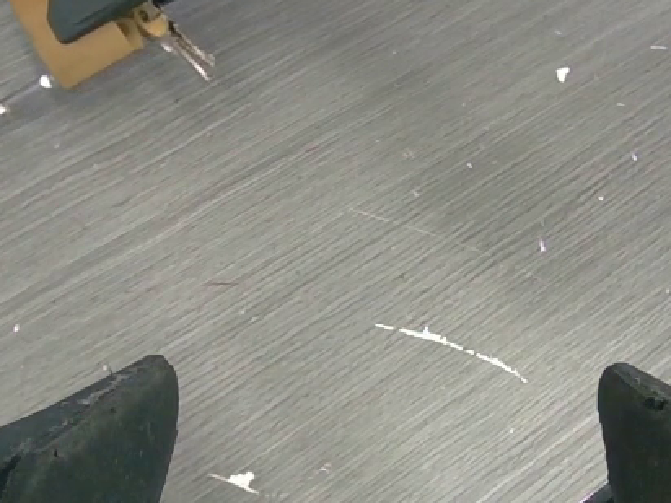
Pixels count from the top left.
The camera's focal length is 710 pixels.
Prompt: Could you estimate how far point [473, 316] is from the camera in meters? Leave out the unit.
Response: 0.349

Prompt: Where along the depth axis is point [20, 272], counting from the camera in meters? Leave out the unit.
Response: 0.347

Prompt: Can you see whether point [297, 445] or point [295, 134] is farther from the camera?
Response: point [295, 134]

Prompt: 0.8 m: is point [25, 150] farther than that from the camera? (yes/no)
Response: no

